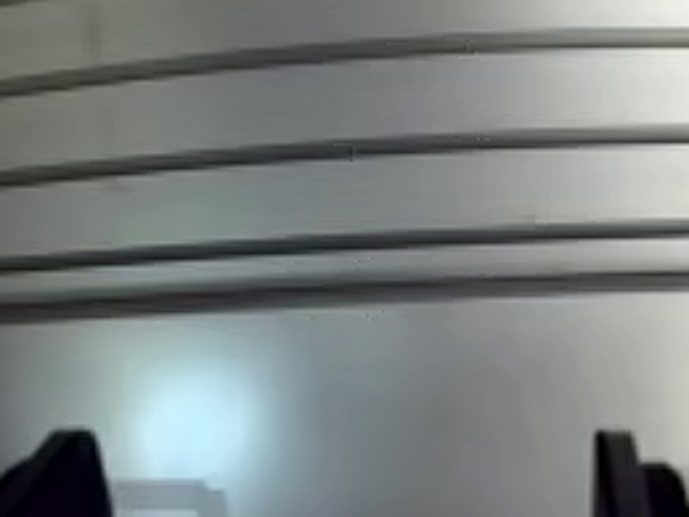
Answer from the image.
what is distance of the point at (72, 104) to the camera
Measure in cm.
52.8
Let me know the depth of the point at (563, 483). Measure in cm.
55.0
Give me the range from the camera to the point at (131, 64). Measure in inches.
20.5
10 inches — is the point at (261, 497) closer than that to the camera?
Nope
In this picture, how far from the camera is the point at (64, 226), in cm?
55.1
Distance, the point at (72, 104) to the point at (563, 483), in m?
0.340
